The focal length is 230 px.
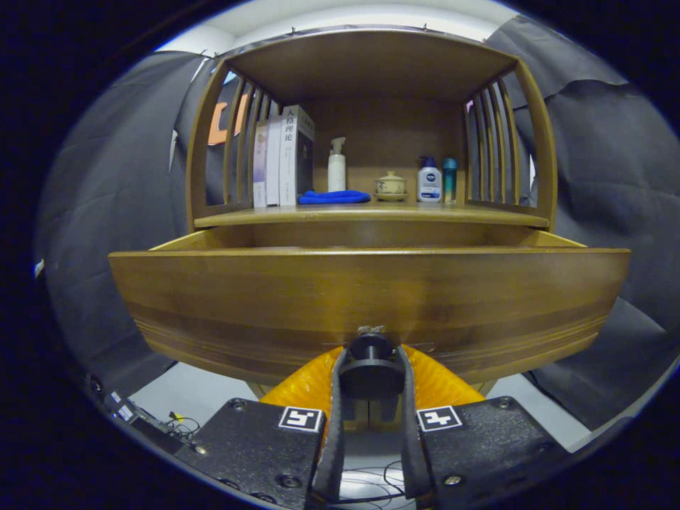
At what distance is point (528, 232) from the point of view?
24.4cm

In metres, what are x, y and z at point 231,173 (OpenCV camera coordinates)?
(-0.223, -0.182, 0.388)

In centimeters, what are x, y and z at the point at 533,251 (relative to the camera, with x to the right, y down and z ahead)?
(12.3, -0.3, 10.7)

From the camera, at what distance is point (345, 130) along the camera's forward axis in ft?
1.78

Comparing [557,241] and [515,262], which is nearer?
[515,262]

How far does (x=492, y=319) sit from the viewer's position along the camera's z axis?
4.79 inches

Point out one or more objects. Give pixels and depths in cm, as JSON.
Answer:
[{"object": "white pump bottle", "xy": [338, 166], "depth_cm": 53.5}, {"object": "small lidded ceramic pot", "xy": [389, 187], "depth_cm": 50.1}, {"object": "white lotion bottle", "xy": [430, 181], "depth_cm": 51.6}, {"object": "wooden drawer", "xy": [370, 297], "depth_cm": 12.7}, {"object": "folded blue cloth", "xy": [334, 197], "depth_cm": 46.2}]

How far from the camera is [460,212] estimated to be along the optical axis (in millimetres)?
263

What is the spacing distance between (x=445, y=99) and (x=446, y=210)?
49.0 centimetres

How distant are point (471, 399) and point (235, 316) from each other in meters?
0.15

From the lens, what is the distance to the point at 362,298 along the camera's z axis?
12.7 centimetres

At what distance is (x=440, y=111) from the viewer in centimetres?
47.9

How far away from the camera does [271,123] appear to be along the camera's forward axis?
0.42 metres

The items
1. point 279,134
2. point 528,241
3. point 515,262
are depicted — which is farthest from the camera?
point 279,134

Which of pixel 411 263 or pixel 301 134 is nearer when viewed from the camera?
pixel 411 263

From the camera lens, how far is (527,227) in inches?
9.67

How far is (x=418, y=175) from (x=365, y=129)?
8.31 inches
